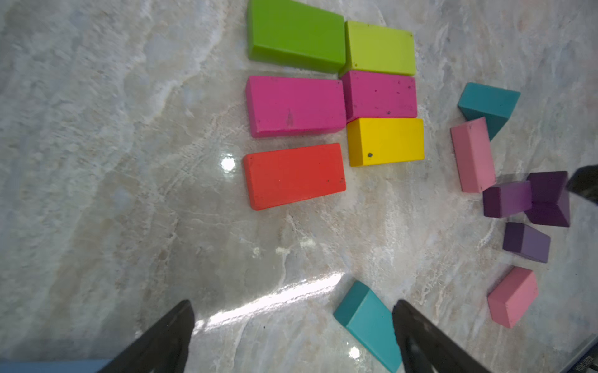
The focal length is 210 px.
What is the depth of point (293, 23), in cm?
12.1
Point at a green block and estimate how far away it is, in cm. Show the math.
Position in the image: (296, 34)
Edge pixels: (247, 26), (344, 42)
Size in pixels = sqrt((344 - 247)**2 + (42 - 26)**2) = 98 px
Real size ~ 6.0 cm
Distance = focal length * real size / size in pixels = 210 * 6.0 / 98 = 12.9 cm
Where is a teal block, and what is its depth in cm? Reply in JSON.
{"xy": [362, 314], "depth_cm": 13.9}
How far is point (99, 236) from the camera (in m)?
0.100
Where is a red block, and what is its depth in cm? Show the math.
Position in the image: (291, 175)
Edge pixels: (247, 183), (343, 166)
Size in pixels = sqrt((343 - 247)**2 + (183 - 166)**2) = 97 px
Real size ~ 6.1 cm
Distance = focal length * real size / size in pixels = 210 * 6.1 / 97 = 13.2 cm
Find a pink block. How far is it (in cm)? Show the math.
Position in the image: (291, 105)
Edge pixels: (247, 107), (343, 101)
Size in pixels = sqrt((343 - 247)**2 + (107 - 101)**2) = 96 px
Real size ~ 6.0 cm
Distance = focal length * real size / size in pixels = 210 * 6.0 / 96 = 13.1 cm
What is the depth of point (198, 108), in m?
0.116
